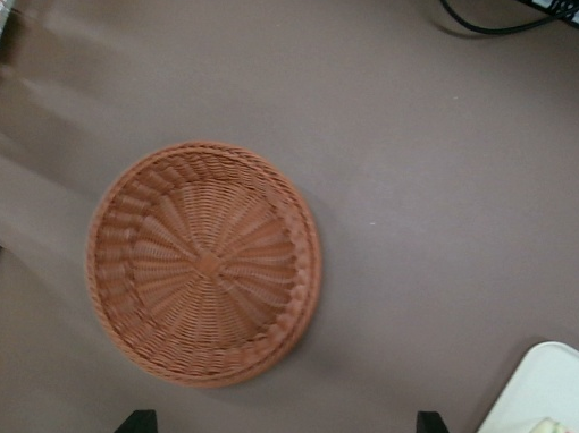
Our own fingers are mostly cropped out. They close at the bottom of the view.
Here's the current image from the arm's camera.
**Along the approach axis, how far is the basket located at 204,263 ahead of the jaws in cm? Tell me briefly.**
40.7 cm in the pointing direction.

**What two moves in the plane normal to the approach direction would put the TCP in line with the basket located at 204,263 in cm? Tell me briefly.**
Approximately 13.7 cm to the left and 0.2 cm up.

